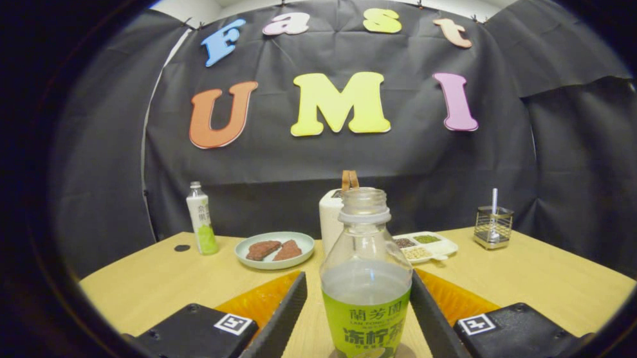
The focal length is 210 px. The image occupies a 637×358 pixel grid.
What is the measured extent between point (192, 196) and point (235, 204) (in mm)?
219

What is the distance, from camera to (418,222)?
0.589 meters

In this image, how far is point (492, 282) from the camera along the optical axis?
19.6 cm

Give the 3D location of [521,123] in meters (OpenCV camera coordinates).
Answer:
(0.857, -0.313, 0.537)

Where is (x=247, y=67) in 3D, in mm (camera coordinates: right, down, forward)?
(-316, -513, 688)

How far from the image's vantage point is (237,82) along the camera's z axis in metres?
0.689

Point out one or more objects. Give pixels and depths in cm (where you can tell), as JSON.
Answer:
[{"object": "wooden table", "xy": [542, 282]}, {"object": "white cup", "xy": [331, 219], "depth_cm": 31.9}, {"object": "uncapped bottle", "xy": [366, 288], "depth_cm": 9.9}]

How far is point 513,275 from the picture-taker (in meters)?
0.188

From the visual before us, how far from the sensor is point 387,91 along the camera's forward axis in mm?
621

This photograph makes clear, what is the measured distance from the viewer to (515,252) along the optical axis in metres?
0.259

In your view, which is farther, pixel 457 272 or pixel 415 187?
pixel 415 187

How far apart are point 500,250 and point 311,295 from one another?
1.342ft

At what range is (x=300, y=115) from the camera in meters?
0.650

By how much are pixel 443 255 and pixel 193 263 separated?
0.559m

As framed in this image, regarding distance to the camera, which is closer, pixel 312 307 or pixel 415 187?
pixel 312 307

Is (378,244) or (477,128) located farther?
(477,128)

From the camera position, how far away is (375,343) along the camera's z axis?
94 millimetres

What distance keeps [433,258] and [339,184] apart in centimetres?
36.9
